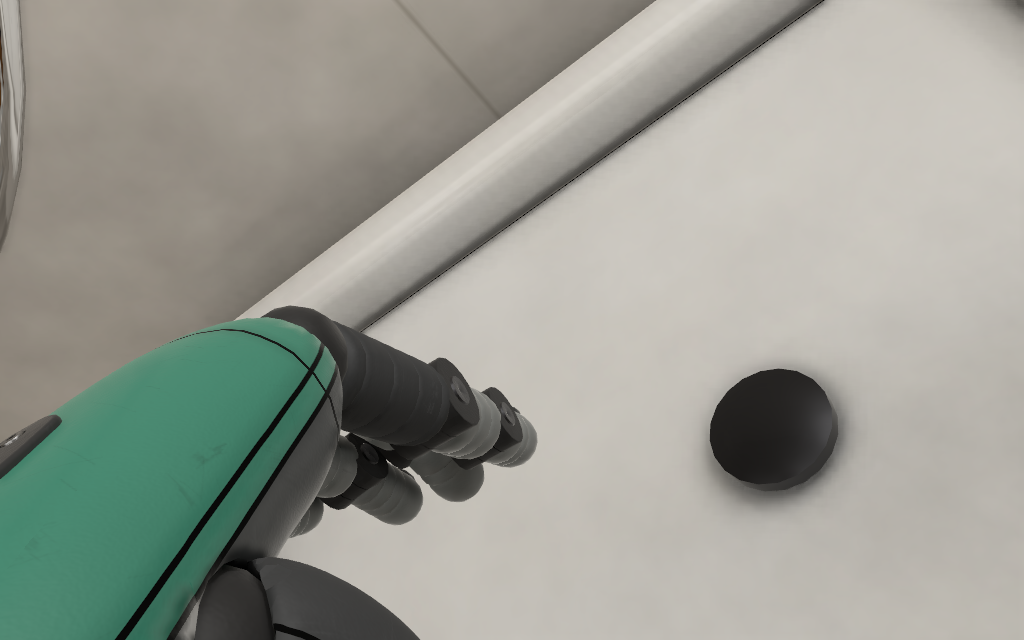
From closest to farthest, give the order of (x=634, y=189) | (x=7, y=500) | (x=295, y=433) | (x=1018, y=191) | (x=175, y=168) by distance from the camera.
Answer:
1. (x=7, y=500)
2. (x=295, y=433)
3. (x=1018, y=191)
4. (x=634, y=189)
5. (x=175, y=168)

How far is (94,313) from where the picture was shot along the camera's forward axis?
0.693 meters

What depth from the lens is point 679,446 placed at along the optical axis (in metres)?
0.436

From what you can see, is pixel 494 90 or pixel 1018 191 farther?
pixel 494 90

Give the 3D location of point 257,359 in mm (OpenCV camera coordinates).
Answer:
(-34, 5, 121)

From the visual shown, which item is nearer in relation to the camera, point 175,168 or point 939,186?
point 939,186

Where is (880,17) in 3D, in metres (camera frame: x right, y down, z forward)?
(0.205, -0.168, 0.503)

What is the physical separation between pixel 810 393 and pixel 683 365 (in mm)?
79

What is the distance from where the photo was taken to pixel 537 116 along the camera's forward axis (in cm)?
56.9

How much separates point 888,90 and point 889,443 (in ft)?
0.657

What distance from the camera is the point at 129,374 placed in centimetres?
11.7

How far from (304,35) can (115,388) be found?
0.515 metres

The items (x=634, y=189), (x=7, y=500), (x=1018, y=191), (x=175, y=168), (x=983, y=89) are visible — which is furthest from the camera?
(x=175, y=168)

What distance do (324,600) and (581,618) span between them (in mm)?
343

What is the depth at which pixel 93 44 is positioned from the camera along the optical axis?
0.555 m

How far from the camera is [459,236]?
1.999 feet

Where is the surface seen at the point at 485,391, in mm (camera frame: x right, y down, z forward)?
(-6, 16, 206)

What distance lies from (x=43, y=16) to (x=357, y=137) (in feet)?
0.672

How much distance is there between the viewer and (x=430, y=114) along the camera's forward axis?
64.4 centimetres

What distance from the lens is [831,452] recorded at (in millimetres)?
385

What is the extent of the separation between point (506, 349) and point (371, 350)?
0.386 meters

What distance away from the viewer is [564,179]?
0.600m
